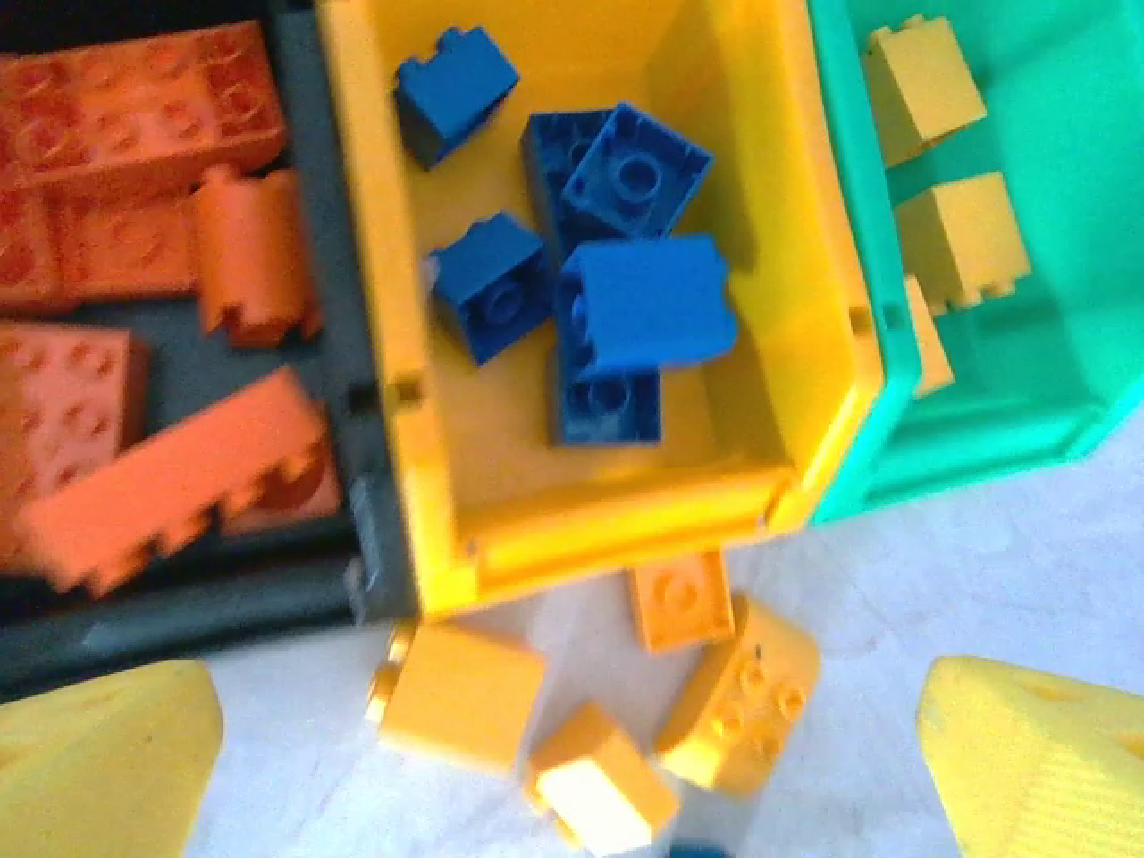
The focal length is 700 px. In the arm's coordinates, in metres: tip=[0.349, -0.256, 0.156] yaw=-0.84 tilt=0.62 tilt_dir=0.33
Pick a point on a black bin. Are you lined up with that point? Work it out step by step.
Black bin: pixel (179, 605)
Going straight down, the gripper lands at: (467, 602)
Gap right in the picture ≈ -0.070 m
Gap up in the picture ≈ 0.002 m
Picture right, in the arm's axes = (cos(yaw), sin(yaw)) = (cos(-0.84), sin(-0.84)) = (0.667, -0.745)
Picture up, in the arm's axes = (-sin(yaw), cos(yaw)) = (0.745, 0.667)
Move = gap right × picture right + gap up × picture up = -0.070 × (0.667, -0.745) + 0.002 × (0.745, 0.667) = (-0.045, 0.053) m
Goal = tip + move = (0.349, -0.256) + (-0.045, 0.053) = (0.304, -0.203) m
Distance to move = √((-0.045)² + 0.053²) = 0.070 m
Lined up (within 0.02 m)? 0.070 ≥ 0.02, so no
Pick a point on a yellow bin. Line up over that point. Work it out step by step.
Yellow bin: pixel (385, 358)
Going straight down, the gripper lands at: (467, 602)
Gap right in the picture ≈ -0.023 m
Gap up in the picture ≈ 0.055 m
Picture right, in the arm's axes = (cos(yaw), sin(yaw)) = (cos(-0.84), sin(-0.84)) = (0.667, -0.745)
Picture up, in the arm's axes = (-sin(yaw), cos(yaw)) = (0.745, 0.667)
Move = gap right × picture right + gap up × picture up = -0.023 × (0.667, -0.745) + 0.055 × (0.745, 0.667) = (0.026, 0.054) m
Goal = tip + move = (0.349, -0.256) + (0.026, 0.054) = (0.375, -0.202) m
Distance to move = √(0.026² + 0.054²) = 0.060 m
Lined up to begin with (within 0.02 m)? 0.060 ≥ 0.02, so no
